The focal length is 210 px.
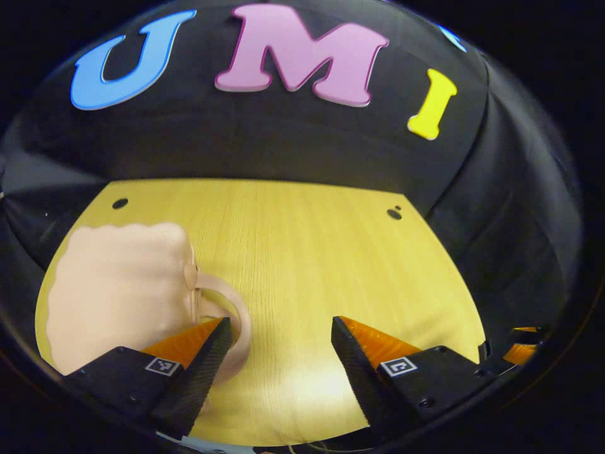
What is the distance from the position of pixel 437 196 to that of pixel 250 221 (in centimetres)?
80.0

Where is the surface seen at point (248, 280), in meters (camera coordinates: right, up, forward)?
(-0.108, -0.124, 0.384)

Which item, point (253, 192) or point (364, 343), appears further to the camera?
point (253, 192)

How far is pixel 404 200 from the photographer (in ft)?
2.499

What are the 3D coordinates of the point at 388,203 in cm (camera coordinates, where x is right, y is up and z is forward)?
(32.3, 9.8, 70.3)

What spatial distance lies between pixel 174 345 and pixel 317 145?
0.545 m

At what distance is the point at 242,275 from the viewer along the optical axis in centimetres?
39.0

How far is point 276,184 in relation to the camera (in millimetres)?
645

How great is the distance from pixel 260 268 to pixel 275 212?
0.199m

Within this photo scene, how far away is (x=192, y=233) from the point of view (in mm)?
438

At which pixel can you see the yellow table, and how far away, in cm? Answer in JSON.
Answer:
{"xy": [307, 252], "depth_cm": 47.1}

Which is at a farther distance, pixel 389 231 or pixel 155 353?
pixel 389 231

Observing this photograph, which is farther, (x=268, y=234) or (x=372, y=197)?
(x=372, y=197)

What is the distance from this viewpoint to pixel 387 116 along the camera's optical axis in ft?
1.434

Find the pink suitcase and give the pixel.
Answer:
(115, 287)

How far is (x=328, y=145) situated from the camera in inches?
19.82

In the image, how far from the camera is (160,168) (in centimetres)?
46.1

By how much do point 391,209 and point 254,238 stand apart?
0.498 meters

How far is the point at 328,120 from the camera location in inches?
17.07
